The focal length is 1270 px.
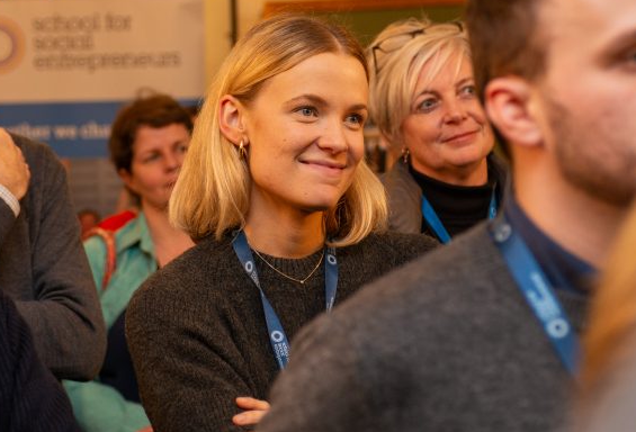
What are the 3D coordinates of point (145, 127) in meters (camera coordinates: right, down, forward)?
(-0.59, -0.30, 4.35)

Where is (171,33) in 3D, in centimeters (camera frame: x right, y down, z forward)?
(-86, -107, 741)

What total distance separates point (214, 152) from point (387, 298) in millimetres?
1346

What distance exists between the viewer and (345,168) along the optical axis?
2.66m

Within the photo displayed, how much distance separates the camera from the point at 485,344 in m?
1.39

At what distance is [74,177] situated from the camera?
7.30 m

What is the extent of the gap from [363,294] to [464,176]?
1.84 metres

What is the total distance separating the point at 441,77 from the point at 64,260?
1076mm

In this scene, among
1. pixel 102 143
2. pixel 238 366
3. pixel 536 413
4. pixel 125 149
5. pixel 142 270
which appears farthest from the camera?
pixel 102 143

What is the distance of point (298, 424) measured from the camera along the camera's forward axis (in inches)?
54.3

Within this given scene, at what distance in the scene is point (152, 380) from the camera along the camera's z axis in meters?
2.44

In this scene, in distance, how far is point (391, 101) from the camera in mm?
3297

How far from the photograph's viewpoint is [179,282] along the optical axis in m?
2.48

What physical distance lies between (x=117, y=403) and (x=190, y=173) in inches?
34.3

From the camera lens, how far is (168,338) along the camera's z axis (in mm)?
2429

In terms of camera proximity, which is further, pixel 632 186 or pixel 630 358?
pixel 632 186

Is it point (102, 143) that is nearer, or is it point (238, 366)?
point (238, 366)

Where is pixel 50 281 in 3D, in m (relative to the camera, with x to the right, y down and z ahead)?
(-0.59, 0.14, 2.78)

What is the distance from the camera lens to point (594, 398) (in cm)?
70

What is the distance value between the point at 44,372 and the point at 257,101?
79 centimetres

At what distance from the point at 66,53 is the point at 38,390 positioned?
550 centimetres

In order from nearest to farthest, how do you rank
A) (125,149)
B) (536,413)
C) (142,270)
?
(536,413) < (142,270) < (125,149)

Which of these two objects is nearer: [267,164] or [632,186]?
[632,186]
